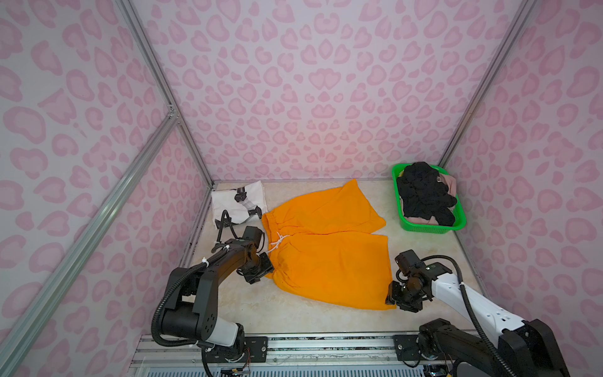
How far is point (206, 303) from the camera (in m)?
0.445
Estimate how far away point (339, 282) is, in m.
0.898
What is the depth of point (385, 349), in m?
0.756
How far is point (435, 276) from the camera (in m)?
0.591
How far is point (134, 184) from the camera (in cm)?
70.7
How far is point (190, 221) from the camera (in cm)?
110.2
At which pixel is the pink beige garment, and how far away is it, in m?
(451, 182), 1.055 m
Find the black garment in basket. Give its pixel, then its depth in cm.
(424, 196), 102.0 cm
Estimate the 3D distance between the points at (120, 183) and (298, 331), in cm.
71.8
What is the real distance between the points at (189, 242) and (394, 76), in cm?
109.6
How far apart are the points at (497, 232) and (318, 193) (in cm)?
73.5
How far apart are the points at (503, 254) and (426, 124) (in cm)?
58.8
